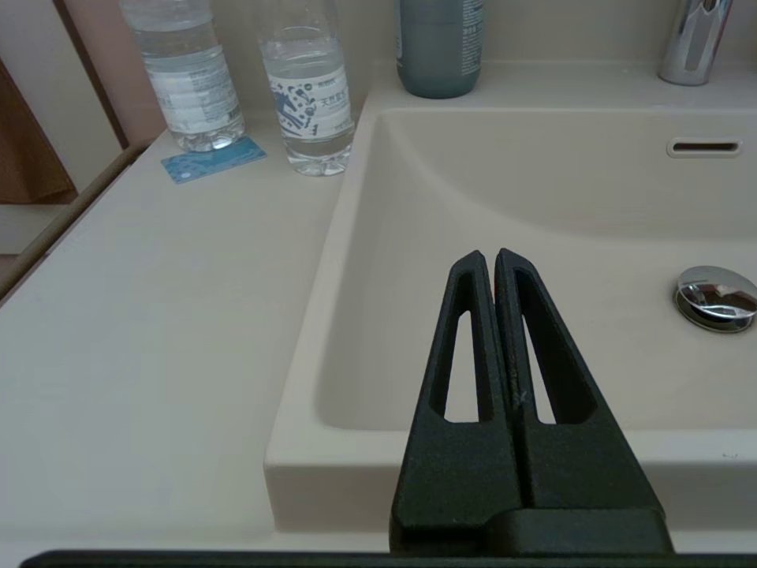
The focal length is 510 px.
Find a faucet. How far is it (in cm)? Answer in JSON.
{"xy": [698, 28], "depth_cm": 43.6}
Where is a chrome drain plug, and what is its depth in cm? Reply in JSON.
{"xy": [718, 300], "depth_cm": 40.7}
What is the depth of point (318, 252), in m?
0.370
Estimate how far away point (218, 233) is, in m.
0.387
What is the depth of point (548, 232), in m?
0.475
